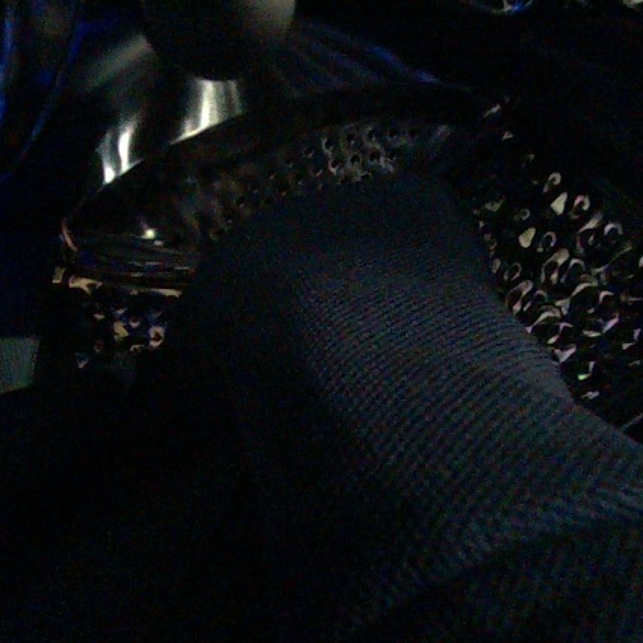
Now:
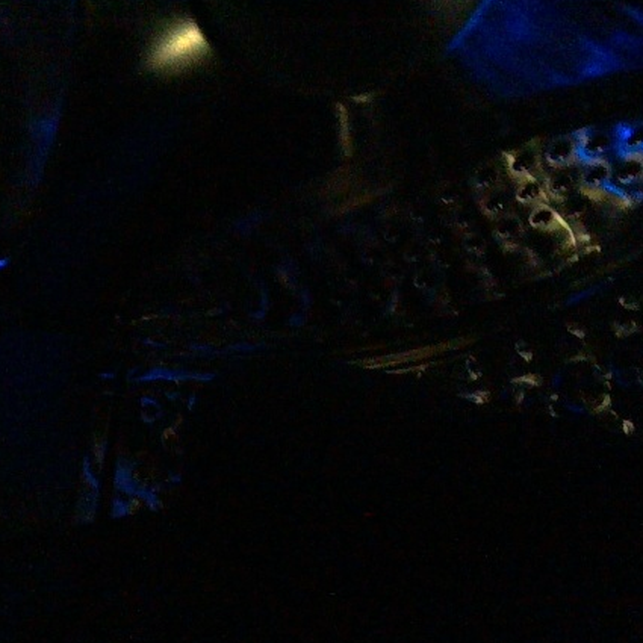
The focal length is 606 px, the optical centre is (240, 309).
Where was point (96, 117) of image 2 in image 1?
[77, 82]
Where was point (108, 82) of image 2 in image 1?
[88, 61]
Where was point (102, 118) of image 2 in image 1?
[80, 83]
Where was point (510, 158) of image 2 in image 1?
[323, 139]
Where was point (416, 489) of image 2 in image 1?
on the gripper
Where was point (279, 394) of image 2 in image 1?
on the gripper
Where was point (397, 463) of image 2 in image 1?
on the gripper
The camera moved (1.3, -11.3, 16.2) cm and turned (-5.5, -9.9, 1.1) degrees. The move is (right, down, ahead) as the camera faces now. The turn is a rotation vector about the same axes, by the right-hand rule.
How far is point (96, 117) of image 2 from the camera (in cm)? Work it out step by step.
Match in image 1: (77, 82)
Lens distortion: small
Without the rotation = (77, 82) rotated by (5.5, 9.9, -1.1) degrees = (176, 24)
Disparity in y = 24 - 117 = -93 px
Pixels from centre = 24 - 309 = -285 px
Depth = (focal length * move down - pixels from centre * move ahead) / disparity = (606 * (-11.3) - (-285) * 16.2) / (-93) = (-6847.8 - (-4617)) / (-93) = -2230.8 / (-93) = 24.0 cm
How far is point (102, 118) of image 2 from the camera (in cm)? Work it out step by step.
Match in image 1: (80, 83)
Lens distortion: small
Without the rotation = (80, 83) rotated by (5.5, 9.9, -1.1) degrees = (179, 24)
Disparity in y = 24 - 118 = -94 px
Pixels from centre = 24 - 309 = -285 px
Depth = (focal length * move down - pixels from centre * move ahead) / disparity = (606 * (-11.3) - (-285) * 16.2) / (-94) = (-6847.8 - (-4617)) / (-94) = -2230.8 / (-94) = 23.7 cm
